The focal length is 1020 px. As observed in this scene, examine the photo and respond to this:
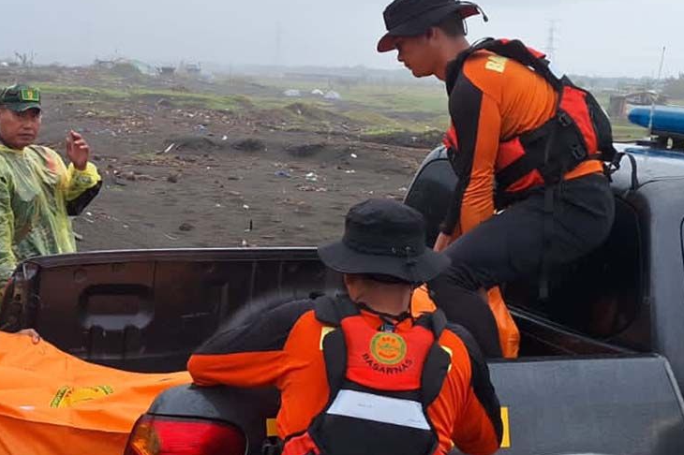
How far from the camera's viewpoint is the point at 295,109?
41.9 metres

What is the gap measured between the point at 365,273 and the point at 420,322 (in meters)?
0.19

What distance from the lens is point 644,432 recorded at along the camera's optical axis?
9.74ft

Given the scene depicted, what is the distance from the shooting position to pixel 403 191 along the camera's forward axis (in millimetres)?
19422

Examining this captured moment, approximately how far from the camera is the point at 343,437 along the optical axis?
2310 mm

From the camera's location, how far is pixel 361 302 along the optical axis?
2467mm

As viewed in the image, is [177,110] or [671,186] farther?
[177,110]

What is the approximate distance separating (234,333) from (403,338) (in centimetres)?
46

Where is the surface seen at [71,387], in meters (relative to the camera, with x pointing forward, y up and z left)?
(3.56, -0.57, 0.96)

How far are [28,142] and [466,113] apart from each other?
105 inches

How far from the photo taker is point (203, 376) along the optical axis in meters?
2.65

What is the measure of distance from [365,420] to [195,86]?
7017 centimetres

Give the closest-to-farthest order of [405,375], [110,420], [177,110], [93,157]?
1. [405,375]
2. [110,420]
3. [93,157]
4. [177,110]

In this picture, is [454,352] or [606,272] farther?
[606,272]

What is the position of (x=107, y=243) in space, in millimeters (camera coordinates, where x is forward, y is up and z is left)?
(12672, -203, 2958)

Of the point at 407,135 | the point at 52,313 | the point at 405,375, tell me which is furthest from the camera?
the point at 407,135

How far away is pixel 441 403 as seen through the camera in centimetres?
243

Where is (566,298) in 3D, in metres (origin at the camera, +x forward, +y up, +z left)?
(3.71, -0.25, -0.80)

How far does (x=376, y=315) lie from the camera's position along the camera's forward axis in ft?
7.96

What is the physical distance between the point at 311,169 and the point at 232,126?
9.84 m

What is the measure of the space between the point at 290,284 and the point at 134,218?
35.7ft

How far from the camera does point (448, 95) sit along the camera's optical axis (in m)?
3.61
